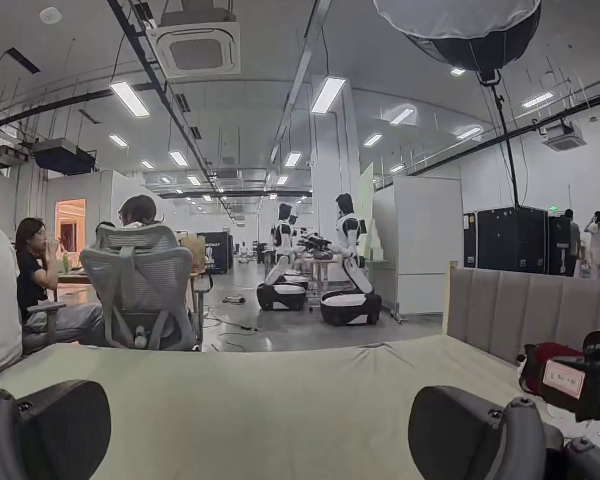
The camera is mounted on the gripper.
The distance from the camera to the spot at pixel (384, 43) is 454.5 cm.
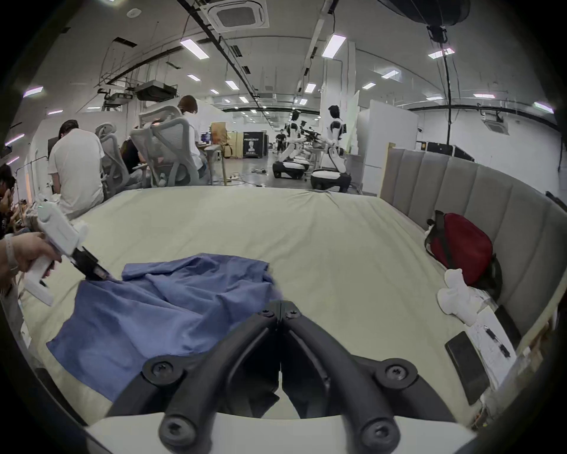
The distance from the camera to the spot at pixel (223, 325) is 22.0 cm.
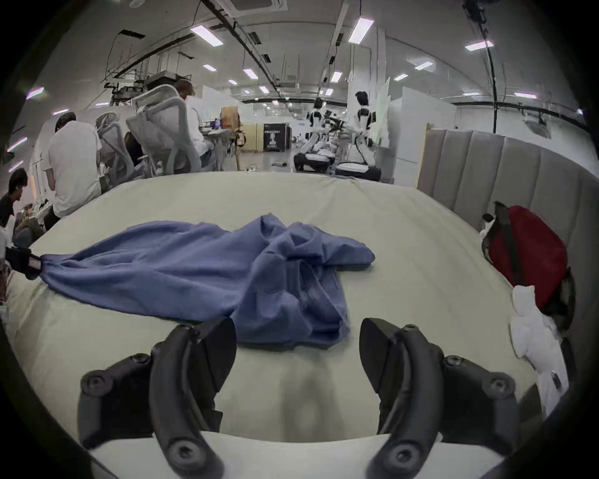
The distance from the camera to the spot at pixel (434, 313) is 16.8 cm.
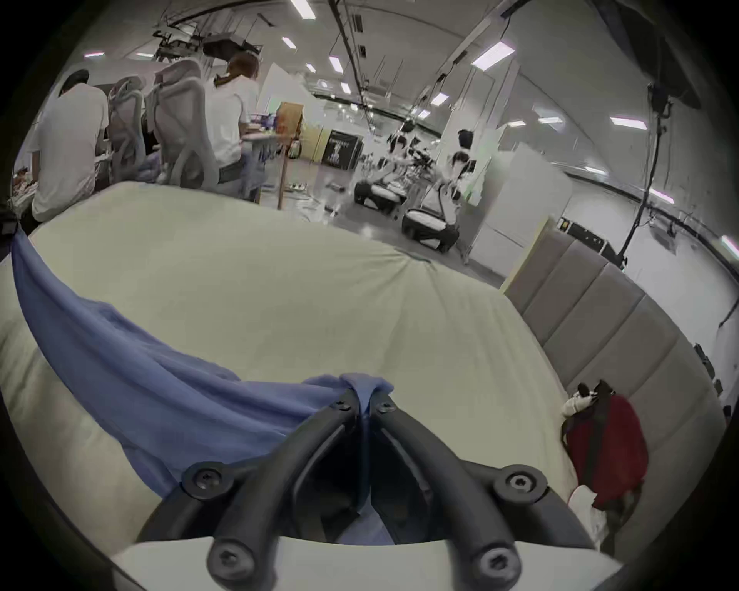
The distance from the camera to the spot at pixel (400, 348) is 36.0 cm.
